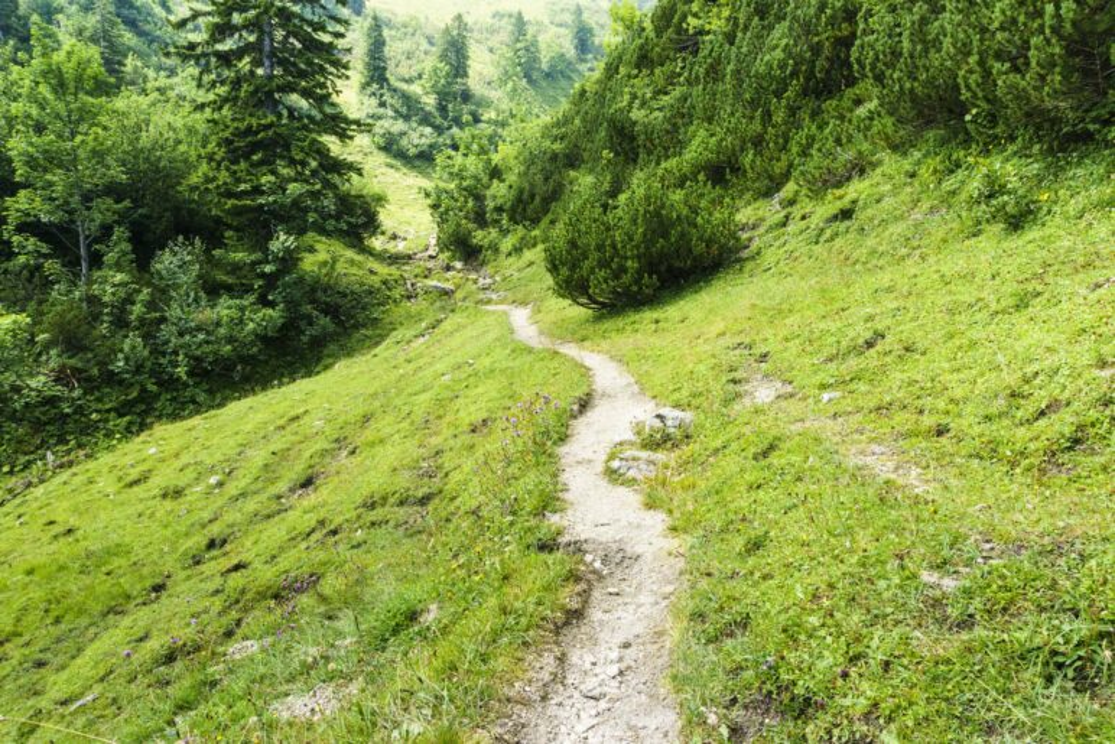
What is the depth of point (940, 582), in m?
4.578
